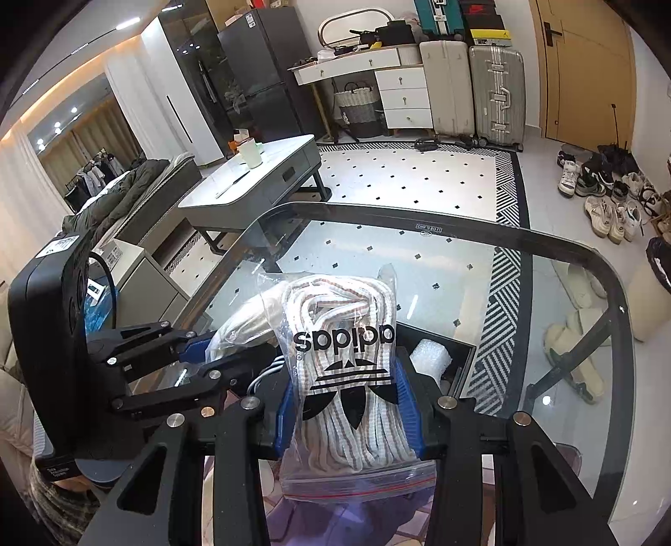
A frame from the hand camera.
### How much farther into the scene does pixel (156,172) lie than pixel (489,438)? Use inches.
48.3 in

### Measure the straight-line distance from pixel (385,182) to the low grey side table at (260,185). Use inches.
27.2 in

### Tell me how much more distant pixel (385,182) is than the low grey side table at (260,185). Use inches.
15.5 in

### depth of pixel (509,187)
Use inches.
41.1 in

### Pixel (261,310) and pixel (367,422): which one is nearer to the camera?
pixel (367,422)

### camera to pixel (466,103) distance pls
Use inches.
46.8 in

